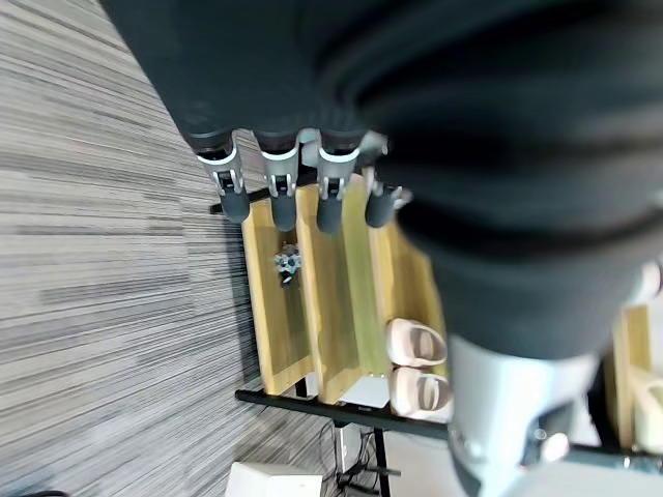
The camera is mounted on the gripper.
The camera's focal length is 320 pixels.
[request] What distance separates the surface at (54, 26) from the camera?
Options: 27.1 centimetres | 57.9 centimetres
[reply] 57.9 centimetres
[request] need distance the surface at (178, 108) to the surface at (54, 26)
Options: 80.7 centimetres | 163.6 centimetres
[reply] 80.7 centimetres
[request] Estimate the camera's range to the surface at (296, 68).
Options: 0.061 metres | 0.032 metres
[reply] 0.061 metres
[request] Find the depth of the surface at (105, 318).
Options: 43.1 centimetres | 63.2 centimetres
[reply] 63.2 centimetres
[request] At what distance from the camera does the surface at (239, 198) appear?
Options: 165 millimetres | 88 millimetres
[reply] 165 millimetres
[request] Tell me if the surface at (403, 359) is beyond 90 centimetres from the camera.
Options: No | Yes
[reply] No
